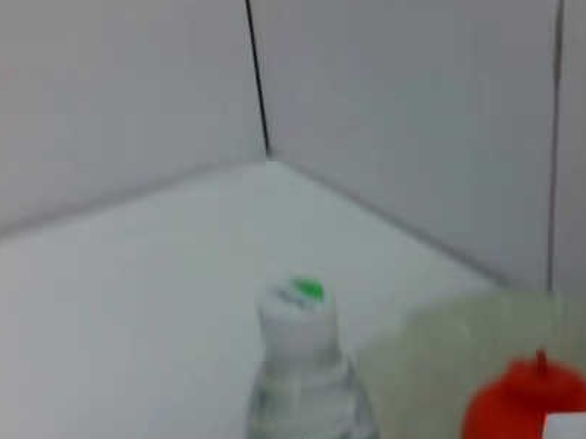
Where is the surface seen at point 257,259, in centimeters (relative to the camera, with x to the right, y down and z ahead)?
(-3.0, 3.4, 76.5)

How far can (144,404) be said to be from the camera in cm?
60.2

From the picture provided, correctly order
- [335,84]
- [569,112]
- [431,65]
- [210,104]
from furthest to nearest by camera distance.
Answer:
[210,104] > [335,84] > [431,65] > [569,112]

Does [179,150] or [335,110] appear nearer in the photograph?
[335,110]

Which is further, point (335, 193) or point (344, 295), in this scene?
point (335, 193)

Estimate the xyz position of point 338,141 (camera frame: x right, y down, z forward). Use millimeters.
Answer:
(43, -73, 833)

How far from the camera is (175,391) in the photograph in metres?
0.612

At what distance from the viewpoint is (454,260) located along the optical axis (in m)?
0.728

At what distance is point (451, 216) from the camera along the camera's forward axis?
28.31 inches

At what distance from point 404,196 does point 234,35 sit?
0.255 meters

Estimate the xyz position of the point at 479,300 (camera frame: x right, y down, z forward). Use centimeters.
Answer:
(12.1, 5.3, 56.9)

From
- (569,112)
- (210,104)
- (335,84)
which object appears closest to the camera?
(569,112)

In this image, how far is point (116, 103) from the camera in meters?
0.862

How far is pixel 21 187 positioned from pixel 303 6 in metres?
0.308

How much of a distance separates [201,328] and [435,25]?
286mm

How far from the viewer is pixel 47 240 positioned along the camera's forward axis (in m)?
0.835

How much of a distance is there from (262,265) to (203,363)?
0.138m

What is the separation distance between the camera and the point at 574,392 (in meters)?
0.463

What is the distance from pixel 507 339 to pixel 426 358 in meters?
0.055

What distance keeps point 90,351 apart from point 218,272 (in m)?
0.130

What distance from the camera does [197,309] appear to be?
702 millimetres

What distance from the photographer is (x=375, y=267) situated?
73.2 cm
